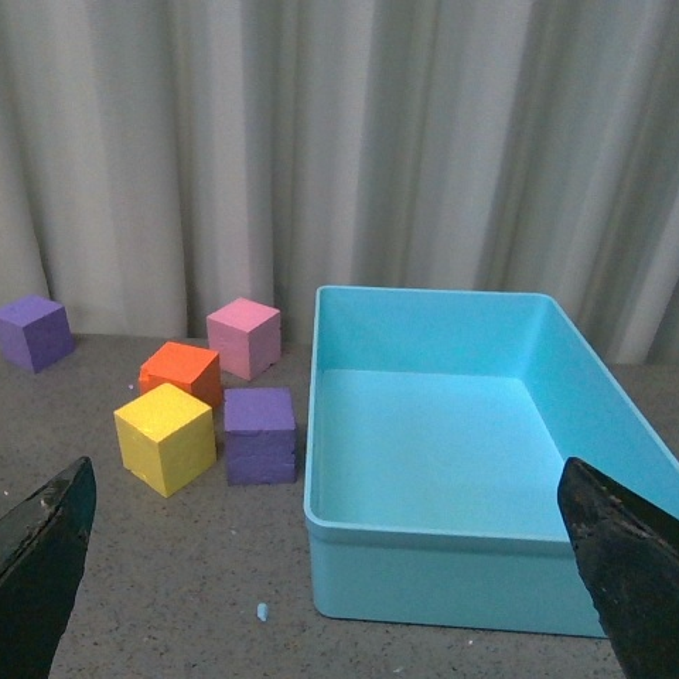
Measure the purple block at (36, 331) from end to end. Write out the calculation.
True size ~ 8.3 cm
Opposite edges: (0, 346), (67, 319)
Size in the image = sqrt((67 - 0)**2 + (346 - 319)**2) = 72 px
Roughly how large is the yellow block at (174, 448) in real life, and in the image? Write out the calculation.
True size ~ 8.4 cm
Opposite edges: (143, 394), (192, 479)
Size in the image = sqrt((192 - 143)**2 + (479 - 394)**2) = 98 px
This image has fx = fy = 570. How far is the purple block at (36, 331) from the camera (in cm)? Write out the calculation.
Depth = focal length * true size / size in the image = 570 * 8.3 / 72 = 65.7 cm
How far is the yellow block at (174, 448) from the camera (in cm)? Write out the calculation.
Depth = focal length * true size / size in the image = 570 * 8.4 / 98 = 48.9 cm
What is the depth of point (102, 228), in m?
0.652
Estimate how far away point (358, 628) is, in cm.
37.0
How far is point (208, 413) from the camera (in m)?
0.473
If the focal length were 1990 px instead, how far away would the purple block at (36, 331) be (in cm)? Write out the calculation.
Depth = focal length * true size / size in the image = 1990 * 8.3 / 72 = 229.4 cm
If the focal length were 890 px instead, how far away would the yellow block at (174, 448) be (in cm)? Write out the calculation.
Depth = focal length * true size / size in the image = 890 * 8.4 / 98 = 76.3 cm
